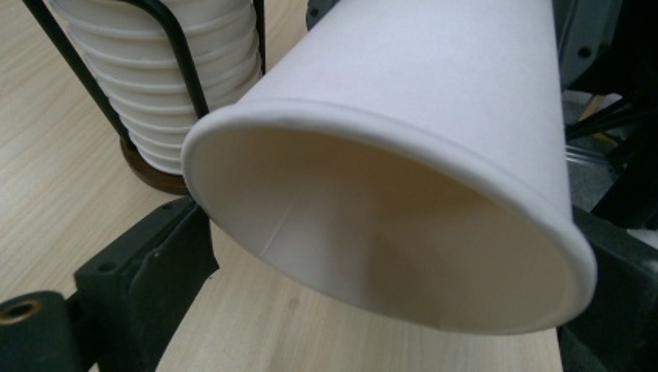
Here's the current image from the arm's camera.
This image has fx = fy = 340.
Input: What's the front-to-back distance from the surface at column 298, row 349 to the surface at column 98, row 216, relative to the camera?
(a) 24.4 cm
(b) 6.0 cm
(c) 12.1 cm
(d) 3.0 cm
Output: (d) 3.0 cm
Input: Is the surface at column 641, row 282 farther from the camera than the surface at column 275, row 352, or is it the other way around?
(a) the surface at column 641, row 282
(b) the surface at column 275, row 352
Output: (b) the surface at column 275, row 352
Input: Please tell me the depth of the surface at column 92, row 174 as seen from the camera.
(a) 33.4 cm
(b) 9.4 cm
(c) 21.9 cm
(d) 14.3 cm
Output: (c) 21.9 cm
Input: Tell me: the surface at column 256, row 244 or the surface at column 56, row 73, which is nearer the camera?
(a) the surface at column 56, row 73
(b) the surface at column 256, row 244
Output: (b) the surface at column 256, row 244
